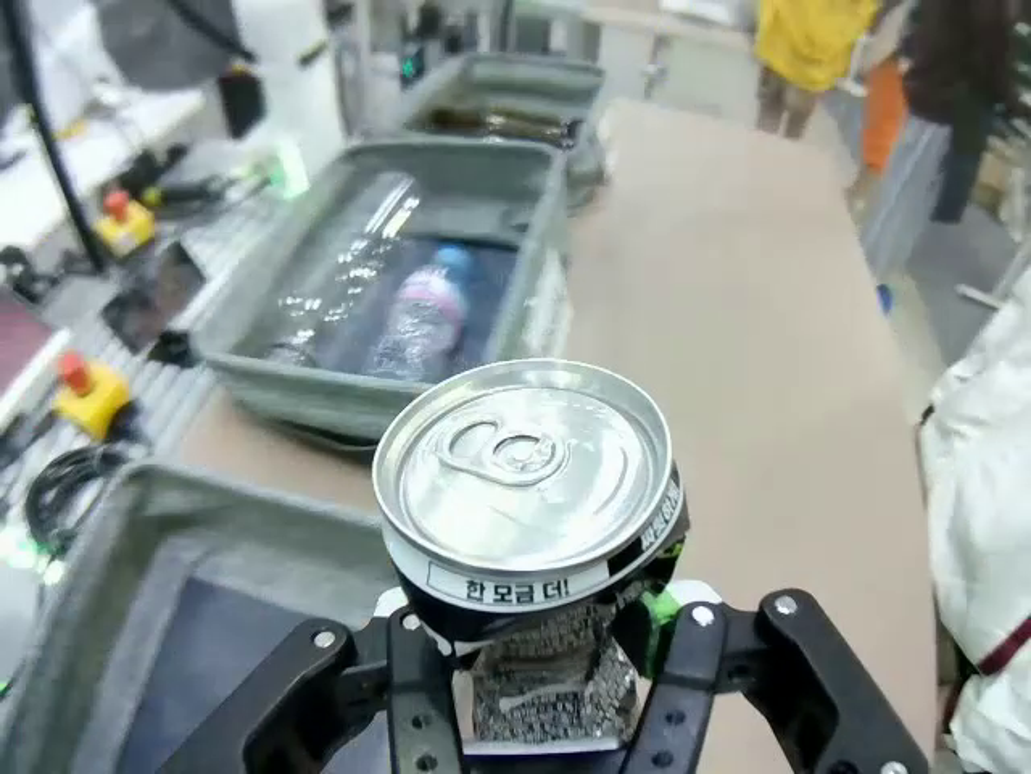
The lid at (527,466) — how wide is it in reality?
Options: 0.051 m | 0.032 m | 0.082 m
0.051 m
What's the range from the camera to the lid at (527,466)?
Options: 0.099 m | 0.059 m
0.099 m
